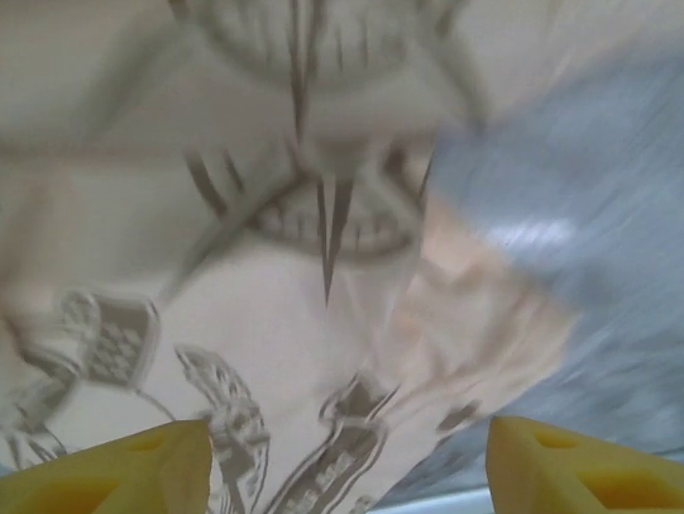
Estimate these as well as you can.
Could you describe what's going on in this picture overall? A pale beige sheet of material with dark printed drawings fills most of the view, and it looks blurry and somewhat creased. A shiny grey-blue surface shows on the right. Two yellow gripper fingers poke in at the bottom corners.
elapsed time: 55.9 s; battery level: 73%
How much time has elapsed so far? 55.9 seconds
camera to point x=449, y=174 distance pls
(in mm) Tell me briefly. Depth: 138mm.
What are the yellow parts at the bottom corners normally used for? They are gripper fingers, normally used for grasping and holding objects.
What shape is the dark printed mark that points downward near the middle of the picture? It is a long, narrow spike that tapers to a sharp point at the bottom.
